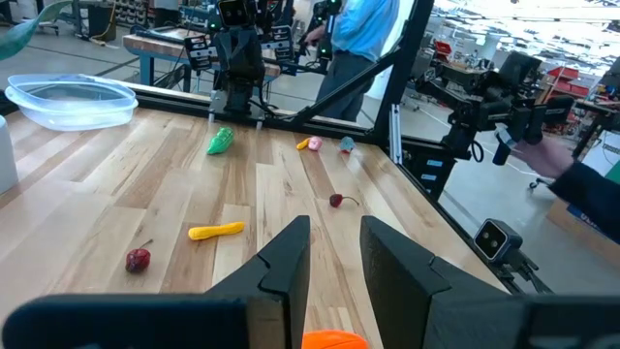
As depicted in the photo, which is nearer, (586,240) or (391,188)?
(391,188)

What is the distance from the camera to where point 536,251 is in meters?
2.15

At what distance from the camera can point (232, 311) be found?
36 millimetres

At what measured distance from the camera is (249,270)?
0.222 ft

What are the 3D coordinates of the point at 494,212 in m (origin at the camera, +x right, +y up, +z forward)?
(1.491, -0.287, 2.551)

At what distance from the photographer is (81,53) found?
3.55 metres

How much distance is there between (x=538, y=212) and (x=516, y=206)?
19.7 centimetres

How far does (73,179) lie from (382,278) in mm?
455

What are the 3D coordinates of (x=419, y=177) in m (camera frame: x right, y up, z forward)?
(0.298, 0.000, 0.870)

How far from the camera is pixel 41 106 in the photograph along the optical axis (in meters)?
0.49

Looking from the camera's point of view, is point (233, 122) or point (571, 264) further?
point (571, 264)

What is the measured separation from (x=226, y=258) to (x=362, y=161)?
0.43m

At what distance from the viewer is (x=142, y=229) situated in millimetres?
347

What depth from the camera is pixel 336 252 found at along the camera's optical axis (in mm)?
389

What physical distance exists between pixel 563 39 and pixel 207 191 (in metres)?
4.44

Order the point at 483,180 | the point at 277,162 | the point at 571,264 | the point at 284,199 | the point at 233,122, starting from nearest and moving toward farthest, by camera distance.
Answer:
the point at 284,199 → the point at 277,162 → the point at 233,122 → the point at 571,264 → the point at 483,180

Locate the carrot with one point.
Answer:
(333, 340)

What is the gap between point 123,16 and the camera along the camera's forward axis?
3847 mm
